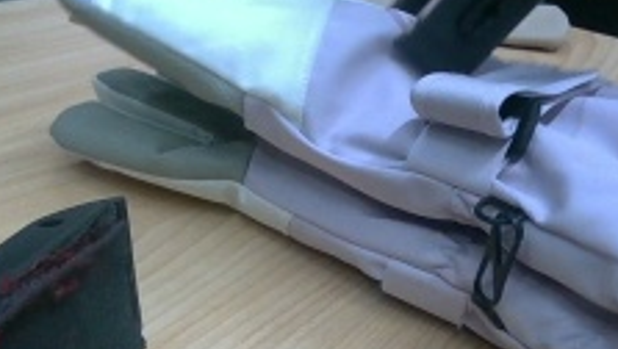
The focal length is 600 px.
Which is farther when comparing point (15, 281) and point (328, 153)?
point (328, 153)

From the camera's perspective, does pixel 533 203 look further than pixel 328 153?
No

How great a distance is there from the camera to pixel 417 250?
0.18 m

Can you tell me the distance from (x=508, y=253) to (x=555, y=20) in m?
0.32

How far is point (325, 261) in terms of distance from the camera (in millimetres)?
208

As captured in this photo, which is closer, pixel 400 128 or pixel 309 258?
pixel 400 128

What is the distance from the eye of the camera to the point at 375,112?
0.18m

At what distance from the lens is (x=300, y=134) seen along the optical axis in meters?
0.19

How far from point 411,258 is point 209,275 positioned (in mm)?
68

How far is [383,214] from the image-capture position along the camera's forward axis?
0.615 feet

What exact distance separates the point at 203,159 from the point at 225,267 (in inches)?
1.67

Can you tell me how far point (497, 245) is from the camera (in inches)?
5.98

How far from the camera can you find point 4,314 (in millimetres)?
63

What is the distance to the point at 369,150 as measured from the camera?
0.18 metres

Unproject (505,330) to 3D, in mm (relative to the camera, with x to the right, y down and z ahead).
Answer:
(55, 44, 161)

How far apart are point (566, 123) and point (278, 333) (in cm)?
10.2

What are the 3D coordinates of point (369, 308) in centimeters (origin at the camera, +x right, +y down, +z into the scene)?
(2.0, 4.3, 18.7)

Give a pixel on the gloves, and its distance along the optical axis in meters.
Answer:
[342,106], 0.185 meters
